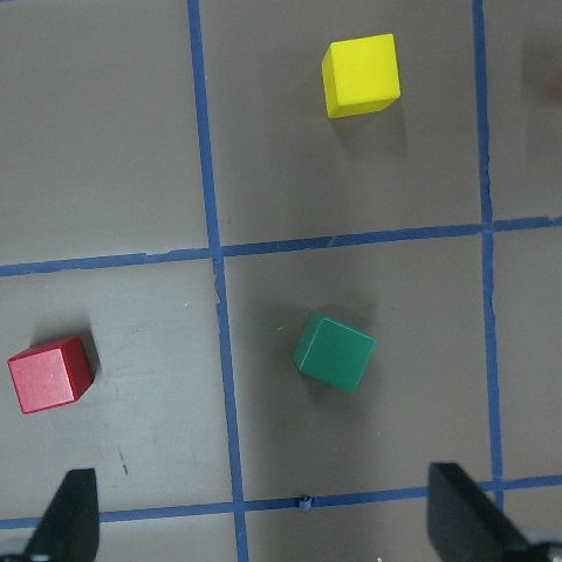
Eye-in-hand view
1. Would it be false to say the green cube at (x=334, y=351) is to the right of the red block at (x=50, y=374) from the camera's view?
no
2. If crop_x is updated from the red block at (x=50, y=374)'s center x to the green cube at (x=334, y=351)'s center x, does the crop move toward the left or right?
right
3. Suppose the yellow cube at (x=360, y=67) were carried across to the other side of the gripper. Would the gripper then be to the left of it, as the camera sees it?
no
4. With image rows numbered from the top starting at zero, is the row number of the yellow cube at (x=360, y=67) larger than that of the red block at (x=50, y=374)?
no
